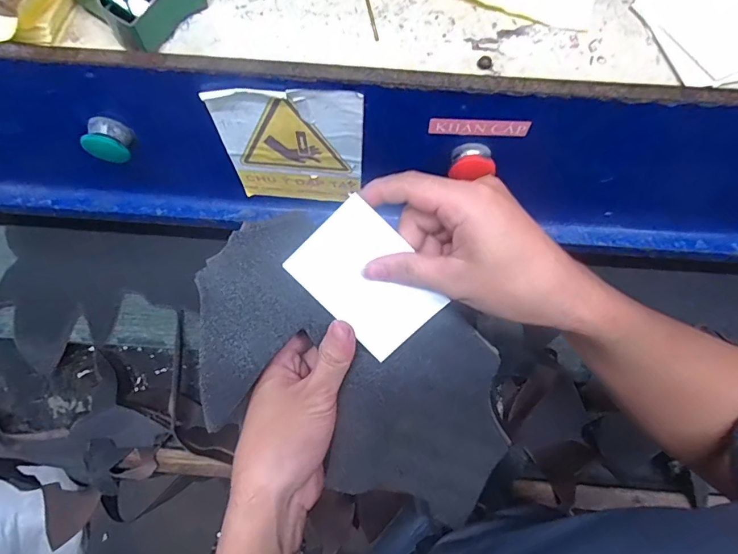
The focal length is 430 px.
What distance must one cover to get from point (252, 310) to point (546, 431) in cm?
41.7

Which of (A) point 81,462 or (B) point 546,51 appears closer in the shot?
(B) point 546,51

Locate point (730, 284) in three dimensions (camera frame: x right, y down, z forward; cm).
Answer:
(49.7, 1.1, 58.6)

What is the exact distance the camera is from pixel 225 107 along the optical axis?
1.148 ft

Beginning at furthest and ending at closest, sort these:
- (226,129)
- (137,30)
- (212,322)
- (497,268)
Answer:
(226,129) → (137,30) → (212,322) → (497,268)

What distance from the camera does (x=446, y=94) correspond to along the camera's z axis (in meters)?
0.316

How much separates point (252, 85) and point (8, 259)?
52.8 centimetres

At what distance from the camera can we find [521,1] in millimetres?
353

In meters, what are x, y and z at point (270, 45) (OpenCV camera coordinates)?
(-0.079, -0.185, 0.340)

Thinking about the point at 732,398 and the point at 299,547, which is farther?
the point at 732,398

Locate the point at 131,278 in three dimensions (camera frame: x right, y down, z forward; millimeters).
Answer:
(-366, 2, 658)

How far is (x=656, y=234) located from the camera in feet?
1.612

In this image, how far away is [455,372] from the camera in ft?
1.032

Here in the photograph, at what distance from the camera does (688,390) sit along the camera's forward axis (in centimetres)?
30.3

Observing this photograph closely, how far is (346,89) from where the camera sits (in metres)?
0.320

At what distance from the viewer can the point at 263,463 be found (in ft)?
0.845

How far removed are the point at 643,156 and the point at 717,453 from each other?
9.74 inches

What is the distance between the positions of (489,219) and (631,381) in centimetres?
17.6

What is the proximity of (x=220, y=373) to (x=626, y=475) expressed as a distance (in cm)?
52.6

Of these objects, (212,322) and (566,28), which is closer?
(212,322)

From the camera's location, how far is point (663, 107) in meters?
0.315

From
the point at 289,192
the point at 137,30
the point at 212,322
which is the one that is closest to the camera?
the point at 212,322

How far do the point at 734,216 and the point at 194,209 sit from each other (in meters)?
0.622
